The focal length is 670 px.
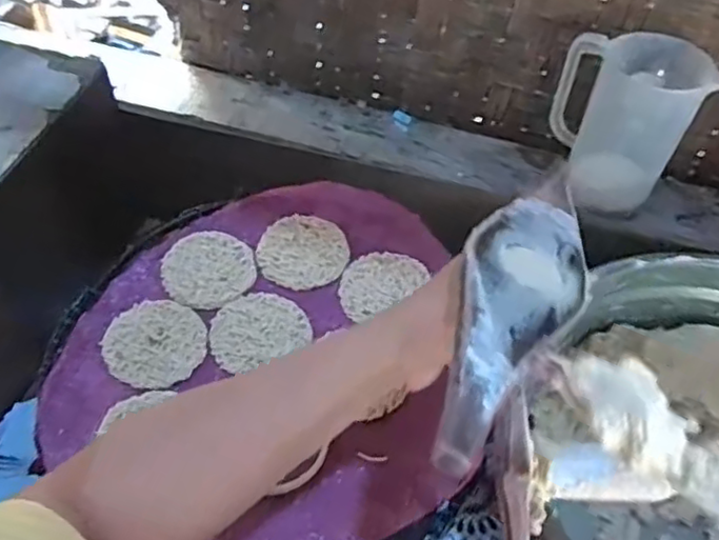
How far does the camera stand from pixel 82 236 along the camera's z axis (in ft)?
2.423

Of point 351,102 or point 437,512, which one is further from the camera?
point 351,102

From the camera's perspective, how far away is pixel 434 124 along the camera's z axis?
3.060 ft

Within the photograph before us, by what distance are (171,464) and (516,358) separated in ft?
0.605

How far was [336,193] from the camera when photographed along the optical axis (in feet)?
2.131

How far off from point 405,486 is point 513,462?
11.7 centimetres

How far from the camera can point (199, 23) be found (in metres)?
0.937

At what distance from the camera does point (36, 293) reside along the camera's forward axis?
733 mm

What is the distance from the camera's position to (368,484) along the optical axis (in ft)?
1.565

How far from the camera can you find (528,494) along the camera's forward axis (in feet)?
1.268

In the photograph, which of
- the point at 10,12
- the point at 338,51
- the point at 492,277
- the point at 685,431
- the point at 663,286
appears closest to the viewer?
the point at 685,431

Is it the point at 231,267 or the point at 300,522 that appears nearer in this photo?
the point at 300,522

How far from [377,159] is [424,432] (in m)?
0.450

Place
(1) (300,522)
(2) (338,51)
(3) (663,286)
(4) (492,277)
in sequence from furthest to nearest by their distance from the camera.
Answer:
1. (2) (338,51)
2. (3) (663,286)
3. (1) (300,522)
4. (4) (492,277)

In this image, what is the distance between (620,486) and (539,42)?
56.9cm

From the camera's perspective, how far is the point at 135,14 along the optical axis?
105.2 centimetres

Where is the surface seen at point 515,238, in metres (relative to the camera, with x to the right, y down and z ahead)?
(0.085, -0.017, 0.374)

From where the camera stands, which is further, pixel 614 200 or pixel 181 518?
pixel 614 200

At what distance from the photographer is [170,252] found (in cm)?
59.1

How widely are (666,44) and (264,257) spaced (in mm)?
485

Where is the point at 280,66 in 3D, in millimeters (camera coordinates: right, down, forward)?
(-111, -283, 943)

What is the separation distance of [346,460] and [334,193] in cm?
26.7

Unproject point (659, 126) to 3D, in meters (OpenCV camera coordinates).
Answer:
(0.322, -0.154, 0.741)
